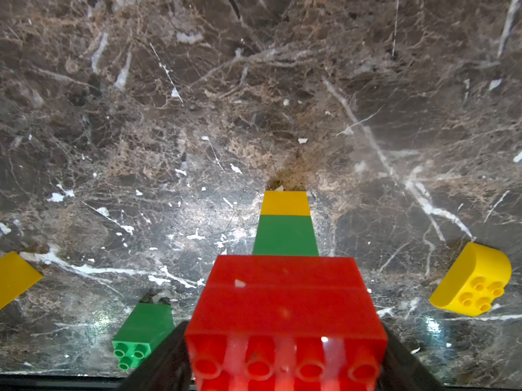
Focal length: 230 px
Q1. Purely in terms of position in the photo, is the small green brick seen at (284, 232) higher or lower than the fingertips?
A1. higher

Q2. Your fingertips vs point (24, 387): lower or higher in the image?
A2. higher

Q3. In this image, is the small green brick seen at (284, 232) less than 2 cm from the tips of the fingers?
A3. nope

